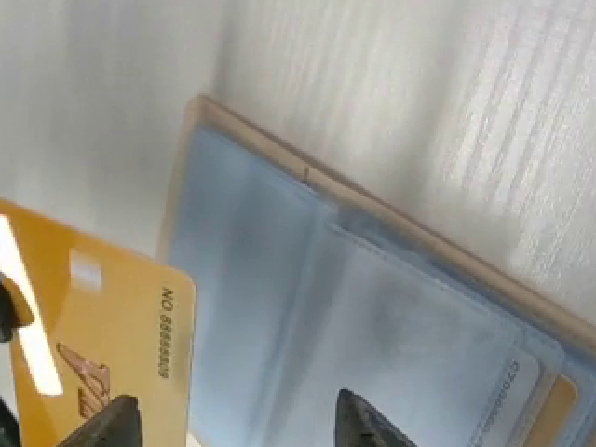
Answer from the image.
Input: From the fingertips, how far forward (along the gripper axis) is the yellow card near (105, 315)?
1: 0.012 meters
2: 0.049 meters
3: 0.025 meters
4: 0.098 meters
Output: 3
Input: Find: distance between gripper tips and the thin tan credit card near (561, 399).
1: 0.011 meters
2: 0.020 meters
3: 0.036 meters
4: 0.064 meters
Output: 4
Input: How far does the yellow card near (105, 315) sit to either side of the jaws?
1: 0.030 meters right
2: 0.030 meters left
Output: 2
